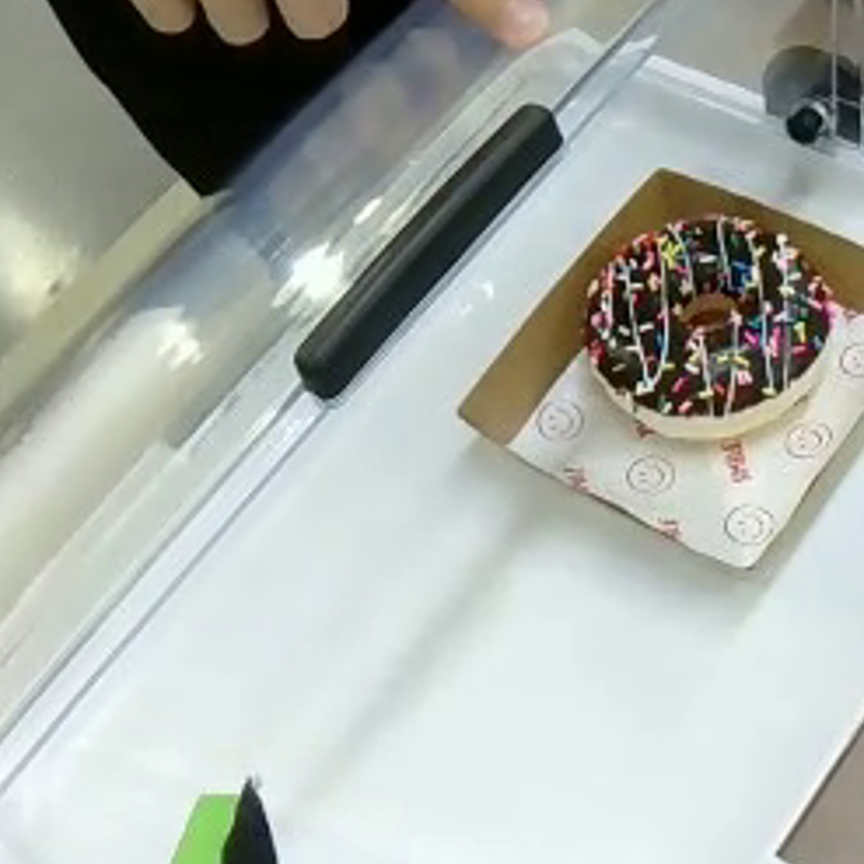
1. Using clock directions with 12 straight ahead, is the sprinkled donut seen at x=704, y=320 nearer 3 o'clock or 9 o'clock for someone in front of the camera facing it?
9 o'clock
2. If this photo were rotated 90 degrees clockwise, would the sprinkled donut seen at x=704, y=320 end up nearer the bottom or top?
bottom
